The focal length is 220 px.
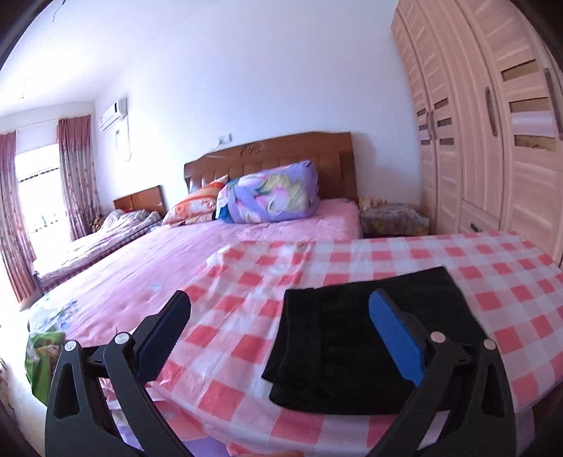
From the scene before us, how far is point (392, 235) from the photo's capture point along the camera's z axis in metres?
1.493

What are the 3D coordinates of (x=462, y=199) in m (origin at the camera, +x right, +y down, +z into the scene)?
(1.006, -0.183, 0.886)

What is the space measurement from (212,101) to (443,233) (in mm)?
2489

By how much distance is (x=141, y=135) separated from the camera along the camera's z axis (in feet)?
8.113

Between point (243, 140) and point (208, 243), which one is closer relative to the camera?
point (208, 243)

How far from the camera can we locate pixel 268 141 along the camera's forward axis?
1886 mm

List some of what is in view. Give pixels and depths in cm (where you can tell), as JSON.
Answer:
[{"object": "pink bed", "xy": [175, 256], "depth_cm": 104.2}, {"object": "black pants", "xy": [352, 338], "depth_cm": 25.0}, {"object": "purple floral quilt roll", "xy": [271, 197], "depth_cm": 136.7}, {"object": "red-and-white checked sheet", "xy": [246, 302], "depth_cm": 46.4}, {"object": "green bag", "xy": [42, 358]}]

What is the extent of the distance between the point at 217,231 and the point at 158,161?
193.2cm

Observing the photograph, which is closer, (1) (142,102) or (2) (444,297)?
(2) (444,297)

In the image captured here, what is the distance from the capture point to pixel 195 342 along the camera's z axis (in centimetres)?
35.0

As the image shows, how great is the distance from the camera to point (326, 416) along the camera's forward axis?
19.5cm

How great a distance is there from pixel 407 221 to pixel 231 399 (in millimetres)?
1587

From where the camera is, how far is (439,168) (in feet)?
3.810

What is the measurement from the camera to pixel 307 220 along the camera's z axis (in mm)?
1331

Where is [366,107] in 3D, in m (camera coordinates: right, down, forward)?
(0.742, -1.087, 1.560)

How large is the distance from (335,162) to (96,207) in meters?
4.295

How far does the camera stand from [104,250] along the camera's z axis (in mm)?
1780

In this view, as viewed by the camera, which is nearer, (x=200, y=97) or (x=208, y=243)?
(x=208, y=243)
